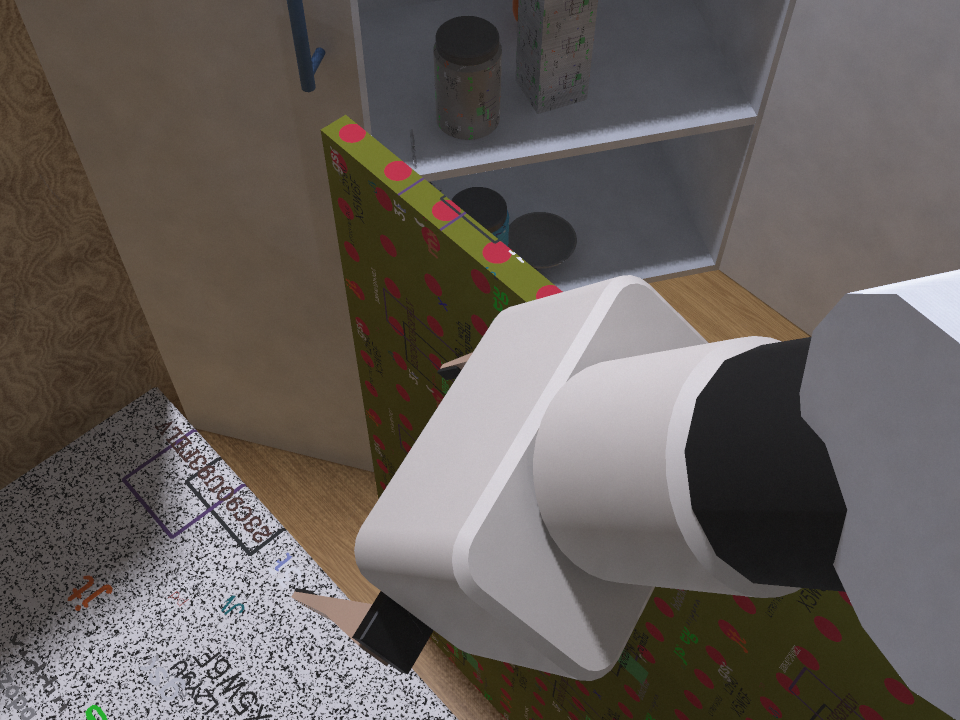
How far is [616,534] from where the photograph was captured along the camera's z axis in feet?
0.78

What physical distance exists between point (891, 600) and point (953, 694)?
0.057ft

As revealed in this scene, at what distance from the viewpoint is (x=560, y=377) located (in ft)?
0.89

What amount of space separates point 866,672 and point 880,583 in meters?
0.42

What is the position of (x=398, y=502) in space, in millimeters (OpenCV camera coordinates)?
(-22, 38, 291)

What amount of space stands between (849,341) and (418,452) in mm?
156

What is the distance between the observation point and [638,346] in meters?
0.28

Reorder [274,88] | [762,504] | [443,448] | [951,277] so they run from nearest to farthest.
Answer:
1. [951,277]
2. [762,504]
3. [443,448]
4. [274,88]

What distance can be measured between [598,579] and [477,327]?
41.3 cm

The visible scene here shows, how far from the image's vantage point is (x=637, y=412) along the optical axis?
0.23 metres

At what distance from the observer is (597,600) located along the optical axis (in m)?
0.27

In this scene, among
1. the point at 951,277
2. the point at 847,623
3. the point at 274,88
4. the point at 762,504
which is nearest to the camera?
the point at 951,277

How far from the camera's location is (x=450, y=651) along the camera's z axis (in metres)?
1.23

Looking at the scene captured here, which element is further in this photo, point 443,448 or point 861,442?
point 443,448

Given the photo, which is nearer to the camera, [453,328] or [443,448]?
[443,448]

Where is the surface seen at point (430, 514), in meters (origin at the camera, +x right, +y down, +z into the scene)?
(-0.012, 0.038, 0.271)

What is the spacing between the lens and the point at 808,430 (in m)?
0.19

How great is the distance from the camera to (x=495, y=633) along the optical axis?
0.27 meters

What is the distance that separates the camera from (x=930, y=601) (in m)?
0.16

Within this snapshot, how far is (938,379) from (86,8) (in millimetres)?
860

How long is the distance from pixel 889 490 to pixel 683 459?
5.4 centimetres

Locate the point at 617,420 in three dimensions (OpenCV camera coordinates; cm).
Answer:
(2.9, 1.3, 23.5)

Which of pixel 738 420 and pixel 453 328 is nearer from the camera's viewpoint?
pixel 738 420
